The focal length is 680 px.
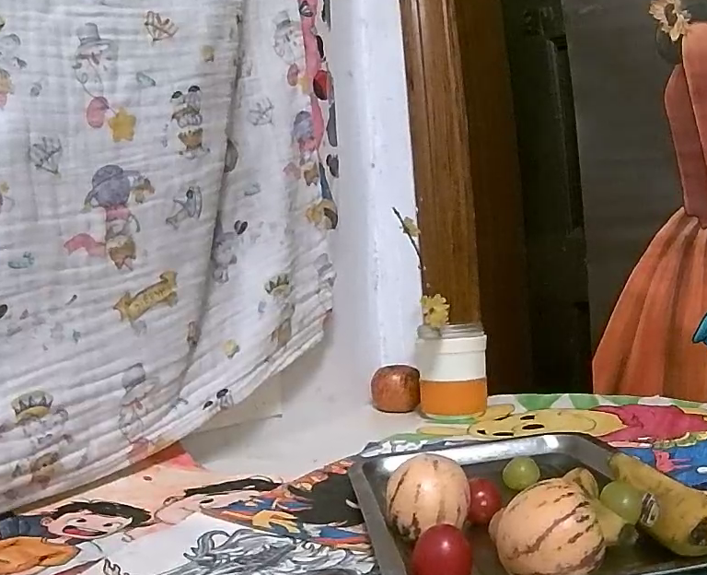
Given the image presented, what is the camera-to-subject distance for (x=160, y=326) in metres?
0.566

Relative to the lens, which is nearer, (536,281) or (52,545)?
(52,545)

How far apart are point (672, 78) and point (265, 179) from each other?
63.6cm

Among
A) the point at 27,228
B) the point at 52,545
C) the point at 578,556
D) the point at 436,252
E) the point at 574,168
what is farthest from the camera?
the point at 574,168

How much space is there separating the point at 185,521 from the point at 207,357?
0.746 feet

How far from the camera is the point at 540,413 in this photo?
744 millimetres

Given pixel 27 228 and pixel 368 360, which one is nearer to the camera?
pixel 27 228

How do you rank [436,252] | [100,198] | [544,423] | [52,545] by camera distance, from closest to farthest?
1. [52,545]
2. [100,198]
3. [544,423]
4. [436,252]

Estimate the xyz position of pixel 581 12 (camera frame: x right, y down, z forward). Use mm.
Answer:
(350, -456, 1003)

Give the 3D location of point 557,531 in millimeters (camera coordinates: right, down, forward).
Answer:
(88, 103, 274)

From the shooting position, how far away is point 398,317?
92.2cm

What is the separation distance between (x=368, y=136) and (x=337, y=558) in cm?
68.8

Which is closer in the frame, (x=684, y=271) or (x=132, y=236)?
(x=132, y=236)

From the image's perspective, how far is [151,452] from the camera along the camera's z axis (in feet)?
1.823

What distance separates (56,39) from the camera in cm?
49.3

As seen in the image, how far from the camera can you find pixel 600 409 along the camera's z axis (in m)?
0.735

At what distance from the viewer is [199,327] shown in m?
0.623

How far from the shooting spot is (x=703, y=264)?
0.913 metres

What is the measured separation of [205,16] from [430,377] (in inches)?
18.34

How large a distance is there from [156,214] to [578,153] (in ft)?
2.252

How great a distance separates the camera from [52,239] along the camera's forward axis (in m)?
0.481

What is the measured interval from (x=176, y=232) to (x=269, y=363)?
173 millimetres

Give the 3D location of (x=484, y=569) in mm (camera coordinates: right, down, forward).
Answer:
(70, 147, 337)
